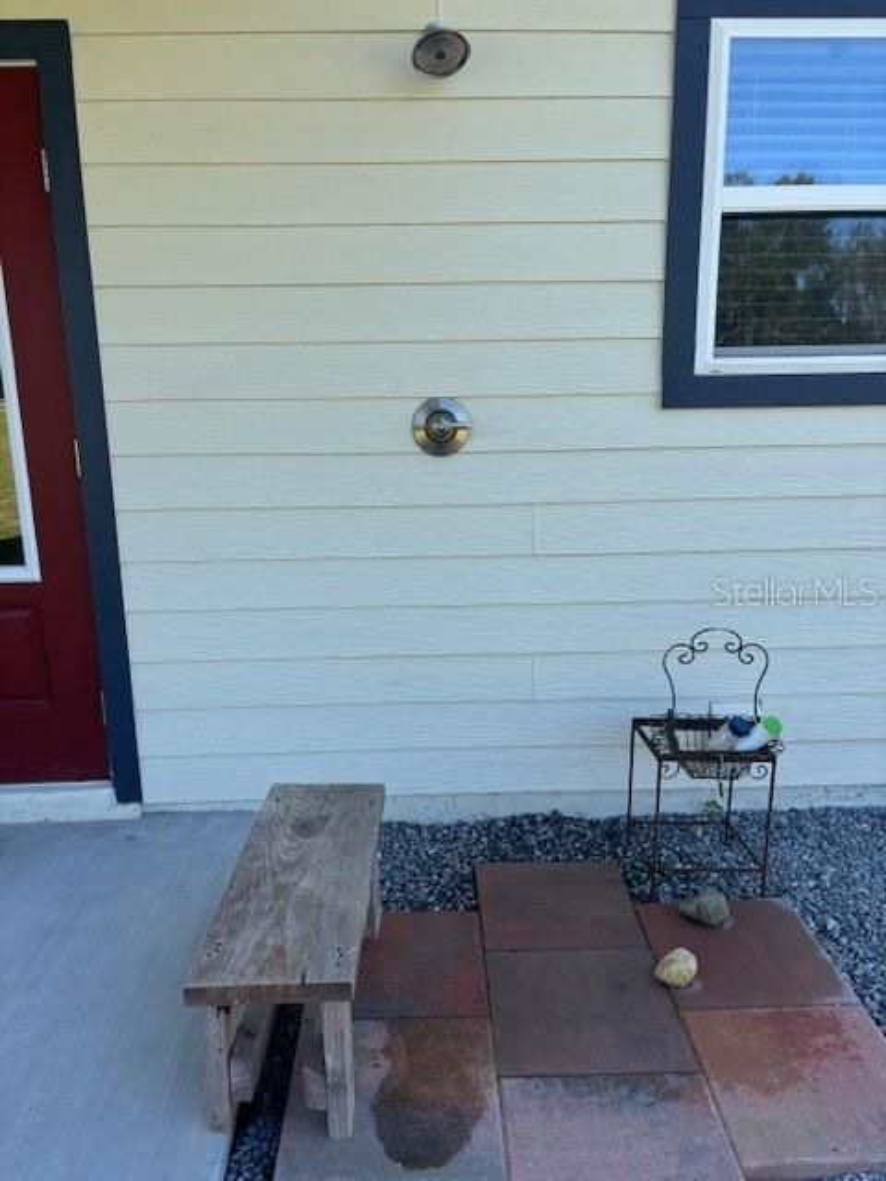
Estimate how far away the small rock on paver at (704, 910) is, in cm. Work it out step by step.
Edge pixels: (678, 909), (730, 909)
Physical span ≈ 13.6 cm
Apparent span = 730 − 678 = 52 px
Focal length ≈ 850 px
Distance from the camera = focal length × physical span / apparent span = 850 × 13.6 / 52 = 222.3 cm
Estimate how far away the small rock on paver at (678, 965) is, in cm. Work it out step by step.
Edge pixels: (654, 969), (698, 969)
Physical span ≈ 10.4 cm
Apparent span = 698 − 654 = 44 px
Distance from the camera = focal length × physical span / apparent span = 850 × 10.4 / 44 = 200.9 cm
